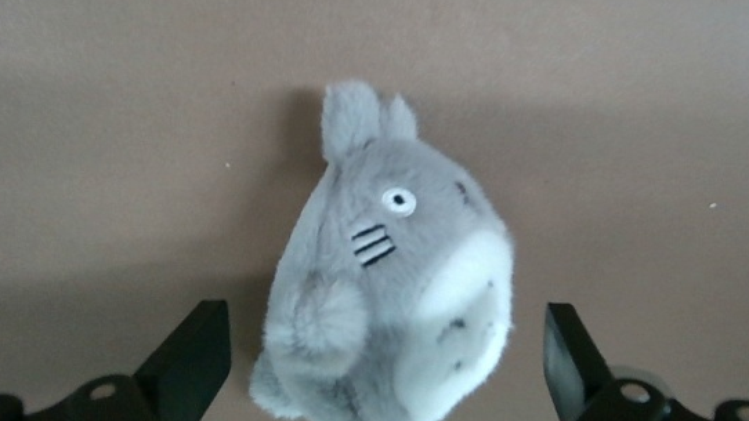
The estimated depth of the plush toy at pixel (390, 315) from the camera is 13.7 centimeters.
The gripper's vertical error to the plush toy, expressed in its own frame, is 1.7 centimeters up.
